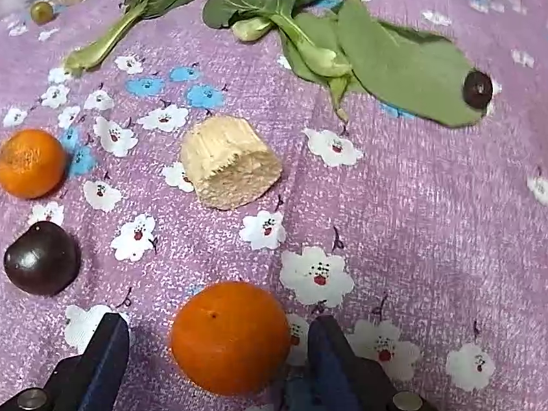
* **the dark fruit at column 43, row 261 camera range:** 5.1 inches
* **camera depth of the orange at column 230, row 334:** 4.0 inches
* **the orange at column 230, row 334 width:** 1.3 inches
